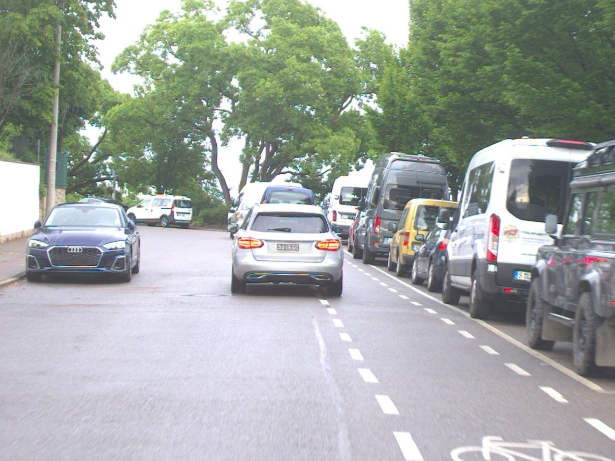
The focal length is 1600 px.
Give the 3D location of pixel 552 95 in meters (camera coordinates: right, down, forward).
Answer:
(3.54, -1.95, 23.07)

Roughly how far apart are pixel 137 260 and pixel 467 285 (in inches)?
246

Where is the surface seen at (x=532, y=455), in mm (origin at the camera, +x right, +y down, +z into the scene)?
(1402, 1388, 9933)

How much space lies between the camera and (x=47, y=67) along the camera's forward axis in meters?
54.2

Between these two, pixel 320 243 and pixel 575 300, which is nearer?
pixel 575 300

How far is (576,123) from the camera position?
1005 inches

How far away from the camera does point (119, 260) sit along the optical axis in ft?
92.0

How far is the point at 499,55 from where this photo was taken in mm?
24776

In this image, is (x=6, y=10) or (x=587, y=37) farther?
(x=6, y=10)

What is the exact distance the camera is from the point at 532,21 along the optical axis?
2287 cm

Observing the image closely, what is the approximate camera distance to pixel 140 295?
24266mm

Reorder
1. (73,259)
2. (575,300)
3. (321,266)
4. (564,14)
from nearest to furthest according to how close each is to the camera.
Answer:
(575,300)
(564,14)
(321,266)
(73,259)

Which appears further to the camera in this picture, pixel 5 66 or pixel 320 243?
pixel 5 66

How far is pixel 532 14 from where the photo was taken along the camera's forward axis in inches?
899

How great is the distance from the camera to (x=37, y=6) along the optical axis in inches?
2289

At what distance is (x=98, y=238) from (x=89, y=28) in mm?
28997

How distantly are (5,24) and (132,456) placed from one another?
45435mm

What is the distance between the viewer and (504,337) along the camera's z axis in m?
19.1

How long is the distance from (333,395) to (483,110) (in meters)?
19.1

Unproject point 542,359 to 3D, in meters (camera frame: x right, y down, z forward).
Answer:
(2.44, 1.33, 16.60)

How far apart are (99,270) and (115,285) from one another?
68 centimetres

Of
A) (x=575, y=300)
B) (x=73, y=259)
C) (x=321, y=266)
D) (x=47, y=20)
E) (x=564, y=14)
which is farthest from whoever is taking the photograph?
(x=47, y=20)

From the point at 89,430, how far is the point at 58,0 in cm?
4595
